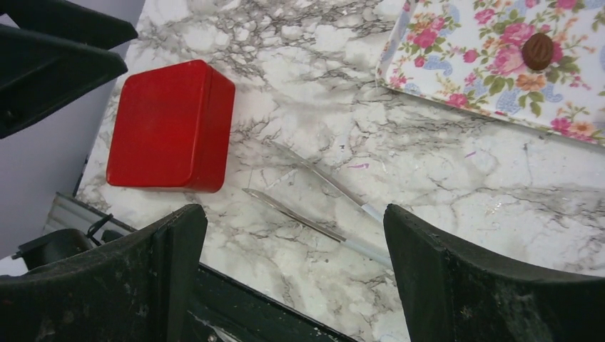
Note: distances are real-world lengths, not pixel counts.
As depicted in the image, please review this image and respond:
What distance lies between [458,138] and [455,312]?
0.298 m

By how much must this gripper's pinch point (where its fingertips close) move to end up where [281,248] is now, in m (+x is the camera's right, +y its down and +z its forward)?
(-0.024, 0.079, 0.251)

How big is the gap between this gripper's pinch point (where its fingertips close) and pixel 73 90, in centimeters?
16.9

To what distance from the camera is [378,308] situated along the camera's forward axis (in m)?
0.338

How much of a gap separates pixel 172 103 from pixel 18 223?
43.8cm

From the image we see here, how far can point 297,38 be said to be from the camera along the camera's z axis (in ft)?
1.490

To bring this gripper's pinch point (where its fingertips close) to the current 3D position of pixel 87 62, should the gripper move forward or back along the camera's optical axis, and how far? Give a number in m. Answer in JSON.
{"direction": "forward", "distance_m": 0.045}

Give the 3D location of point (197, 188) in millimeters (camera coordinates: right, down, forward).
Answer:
(-148, 22, 431)

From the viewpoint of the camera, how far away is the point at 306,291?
376 mm

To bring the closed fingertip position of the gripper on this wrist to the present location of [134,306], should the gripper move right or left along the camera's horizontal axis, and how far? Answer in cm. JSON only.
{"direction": "left", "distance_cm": 4.5}

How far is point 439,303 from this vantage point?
0.089m

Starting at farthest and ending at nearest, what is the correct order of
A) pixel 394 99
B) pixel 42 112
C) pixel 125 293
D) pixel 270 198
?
pixel 270 198
pixel 394 99
pixel 42 112
pixel 125 293

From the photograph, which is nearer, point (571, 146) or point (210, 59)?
point (571, 146)

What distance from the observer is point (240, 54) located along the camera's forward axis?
49.6 centimetres

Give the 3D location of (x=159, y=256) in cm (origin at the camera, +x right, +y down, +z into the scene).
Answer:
(-4.9, 2.8, 10.5)

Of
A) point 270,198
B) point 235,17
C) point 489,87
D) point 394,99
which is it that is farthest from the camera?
point 235,17

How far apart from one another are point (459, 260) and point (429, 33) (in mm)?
363

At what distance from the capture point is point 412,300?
0.366 ft

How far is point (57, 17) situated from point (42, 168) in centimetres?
48.8

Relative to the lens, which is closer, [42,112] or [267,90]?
[42,112]

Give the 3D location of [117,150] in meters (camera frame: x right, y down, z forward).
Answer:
(-0.286, -0.034, 0.470)

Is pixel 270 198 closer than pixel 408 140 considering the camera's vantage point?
No

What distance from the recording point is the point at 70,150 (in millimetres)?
636

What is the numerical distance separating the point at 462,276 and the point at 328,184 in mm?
316

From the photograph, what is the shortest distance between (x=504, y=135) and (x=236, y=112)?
1.158 ft

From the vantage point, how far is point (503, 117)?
0.311m

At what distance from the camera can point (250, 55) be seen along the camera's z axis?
0.485 metres
